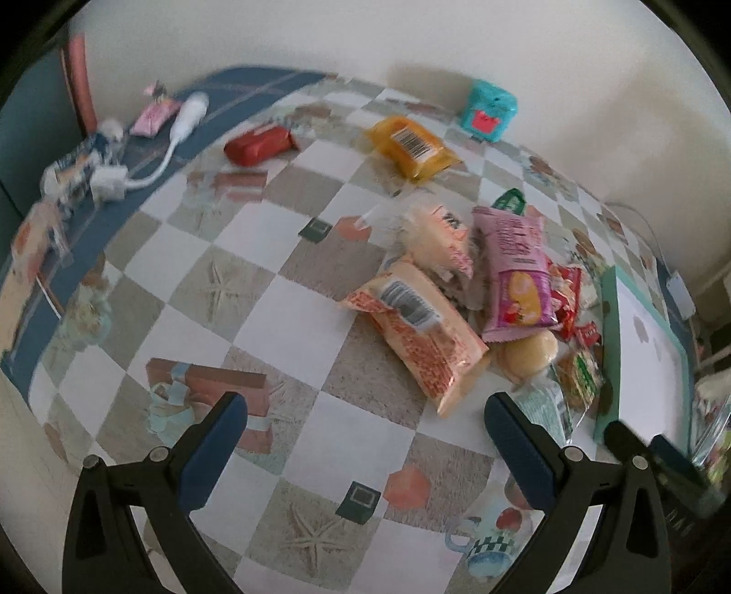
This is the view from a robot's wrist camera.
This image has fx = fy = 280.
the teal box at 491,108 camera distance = 31.2 centimetres.
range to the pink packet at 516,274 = 17.4 centimetres.
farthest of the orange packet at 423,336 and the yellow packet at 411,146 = The yellow packet.
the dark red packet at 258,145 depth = 22.7 centimetres.
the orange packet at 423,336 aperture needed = 4.7 centimetres.
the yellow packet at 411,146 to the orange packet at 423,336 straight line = 19.4 centimetres.
